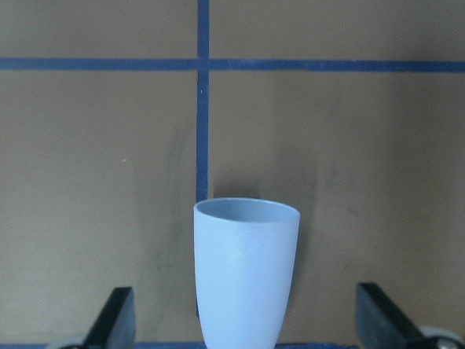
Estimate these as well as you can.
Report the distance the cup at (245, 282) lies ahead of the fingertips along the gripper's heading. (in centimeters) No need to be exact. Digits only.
8
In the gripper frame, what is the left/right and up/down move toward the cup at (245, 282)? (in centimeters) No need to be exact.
right: 1 / down: 3
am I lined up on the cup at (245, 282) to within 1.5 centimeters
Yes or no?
no
